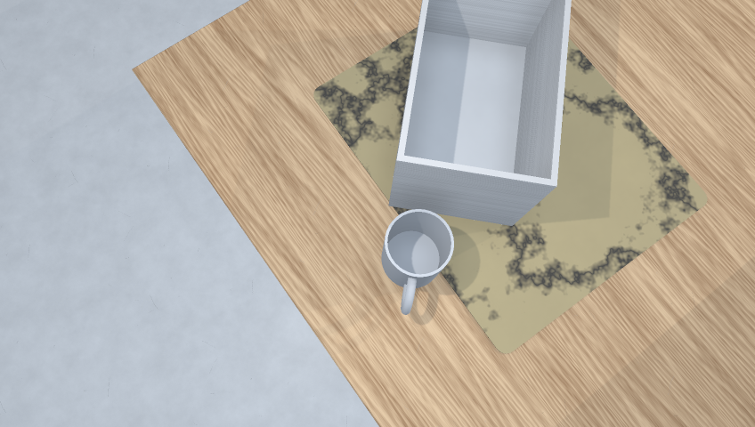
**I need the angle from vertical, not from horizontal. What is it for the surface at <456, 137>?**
Around 90°.

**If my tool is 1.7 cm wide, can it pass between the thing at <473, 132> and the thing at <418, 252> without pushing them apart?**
Yep.

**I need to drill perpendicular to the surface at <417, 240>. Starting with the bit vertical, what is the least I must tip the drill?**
Around 0°.

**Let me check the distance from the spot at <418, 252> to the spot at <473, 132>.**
Around 17.7 cm.

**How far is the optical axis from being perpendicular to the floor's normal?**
Around 75°.

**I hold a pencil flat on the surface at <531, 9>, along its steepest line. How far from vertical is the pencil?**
Around 0°.

